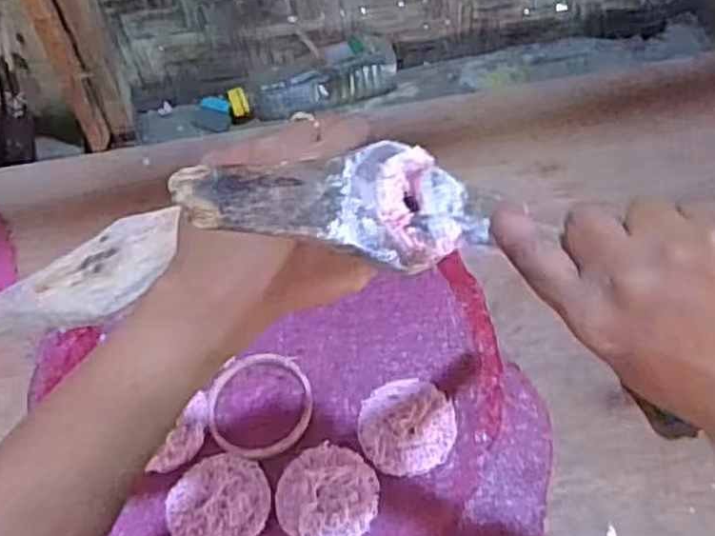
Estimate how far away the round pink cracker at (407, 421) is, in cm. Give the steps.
Opposite edges: (356, 427), (457, 427)
Physical size ≈ 8.1 cm
Size in the image = 457 - 356 = 101 px
Focal length ≈ 760 px
Depth = focal length · physical size / size in the image = 760 · 8.1 / 101 = 61.0 cm
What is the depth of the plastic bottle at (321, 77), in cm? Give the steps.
Opposite edges: (249, 102), (396, 59)
Physical size ≈ 20.1 cm
Size in the image = √((396 - 249)² + (102 - 59)²) = 153 px
Depth = focal length · physical size / size in the image = 760 · 20.1 / 153 = 99.8 cm
